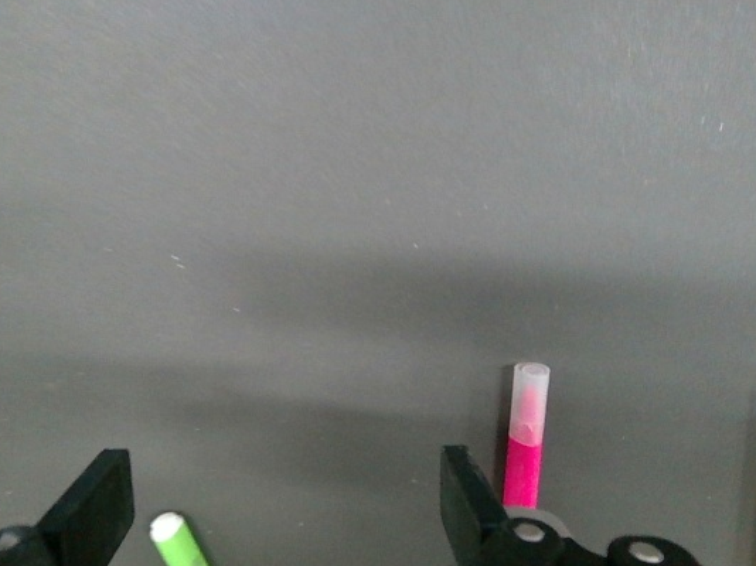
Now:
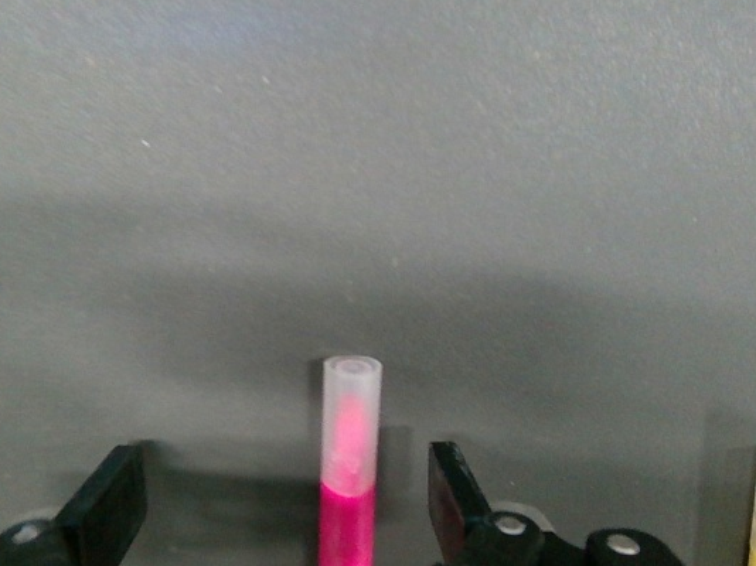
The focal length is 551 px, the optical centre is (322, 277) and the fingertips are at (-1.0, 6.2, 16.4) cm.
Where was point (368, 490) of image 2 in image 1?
[539, 443]
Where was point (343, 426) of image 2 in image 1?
[528, 405]
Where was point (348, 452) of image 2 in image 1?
[531, 420]
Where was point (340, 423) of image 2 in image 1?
[526, 404]
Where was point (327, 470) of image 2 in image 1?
[516, 431]
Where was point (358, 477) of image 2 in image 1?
[535, 435]
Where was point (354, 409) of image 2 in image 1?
[535, 396]
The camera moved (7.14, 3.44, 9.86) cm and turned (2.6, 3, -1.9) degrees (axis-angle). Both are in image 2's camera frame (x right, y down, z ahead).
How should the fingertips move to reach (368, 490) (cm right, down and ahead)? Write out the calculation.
Match in image 1: (539, 443)
Lens distortion: small
Without the rotation = (539, 443) rotated by (-2.6, -3, 1.9) degrees = (503, 474)
Shift in x = 503 - 368 = 135 px
Pixels from centre = 503 - 322 = 181 px
Depth = (focal length * move right - pixels from centre * move ahead) / shift = (551 * 7.14 - 181 * 9.86) / 135 = (3934.14 - 1784.66) / 135 = 2149.48 / 135 = 15.9 cm
Right of the camera = (x - centre x) * depth / focal length = (368 - 322) * 15.9 / 551 = 1.3 cm
Down from the camera = (y - centre y) * depth / focal length = (490 - 277) * 15.9 / 551 = 6.1 cm
Offset = (right, down, depth) - fingertips = (1.3, 6.1, 15.9) - (-1.0, 6.2, 16.4) = (2.3, -0.1, -0.5) cm
Between the fingers? maybe
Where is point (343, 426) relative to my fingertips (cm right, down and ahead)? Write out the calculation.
Match in image 1: (528, 405)
Lens distortion: small
Without the rotation = (528, 405) rotated by (-2.6, -3, 1.9) degrees = (493, 435)
Shift in x = 493 - 343 = 150 px
Pixels from centre = 493 - 322 = 171 px
Depth = (focal length * move right - pixels from centre * move ahead) / shift = (551 * 7.14 - 171 * 9.86) / 150 = (3934.14 - 1686.06) / 150 = 2248.08 / 150 = 15.0 cm
Right of the camera = (x - centre x) * depth / focal length = (343 - 322) * 15.0 / 551 = 0.6 cm
Down from the camera = (y - centre y) * depth / focal length = (426 - 277) * 15.0 / 551 = 4.1 cm
Offset = (right, down, depth) - fingertips = (0.6, 4.1, 15.0) - (-1.0, 6.2, 16.4) = (1.6, -2.1, -1.4) cm
Between the fingers? no
